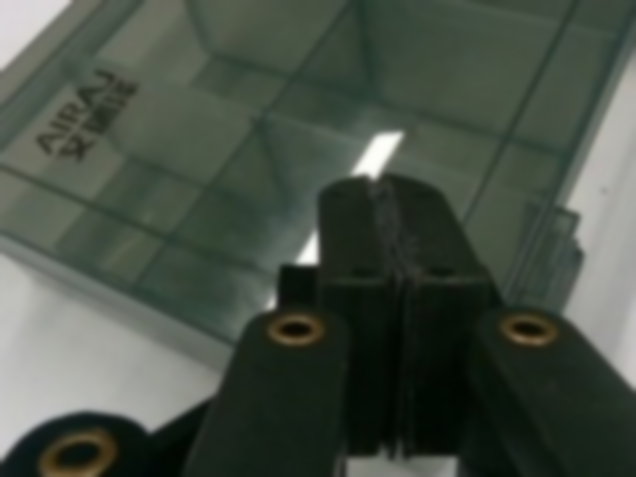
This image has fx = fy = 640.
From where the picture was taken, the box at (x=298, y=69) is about 6.0 in away.
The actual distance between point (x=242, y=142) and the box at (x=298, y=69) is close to 1.0 in.
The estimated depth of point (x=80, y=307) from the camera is 6.9 in.
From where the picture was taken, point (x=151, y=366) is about 6.4 in away.
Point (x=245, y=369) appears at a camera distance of 2.8 in.
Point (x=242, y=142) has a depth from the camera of 5.6 in.
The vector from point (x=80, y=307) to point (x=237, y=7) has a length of 3.9 in.
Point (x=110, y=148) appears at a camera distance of 5.7 in.
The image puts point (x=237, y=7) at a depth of 7.7 in.
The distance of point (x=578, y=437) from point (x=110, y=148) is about 4.7 in.
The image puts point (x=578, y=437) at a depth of 2.4 in.
